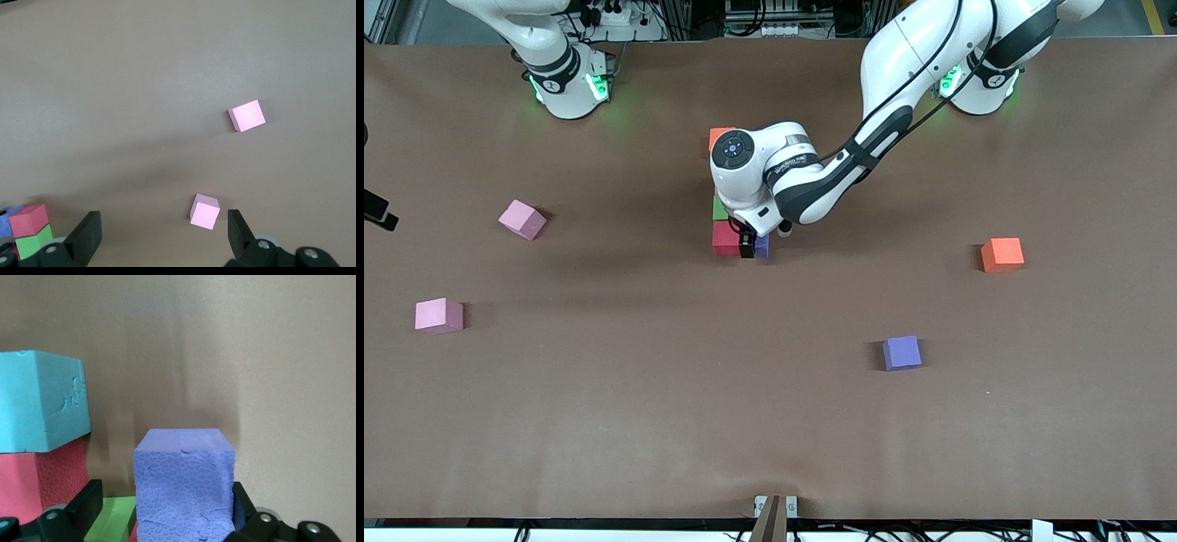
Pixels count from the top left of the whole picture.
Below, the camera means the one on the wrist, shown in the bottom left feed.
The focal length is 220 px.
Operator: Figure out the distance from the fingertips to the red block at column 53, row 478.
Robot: 80 mm
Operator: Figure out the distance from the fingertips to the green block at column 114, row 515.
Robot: 44 mm
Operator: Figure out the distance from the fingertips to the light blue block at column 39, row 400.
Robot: 106 mm
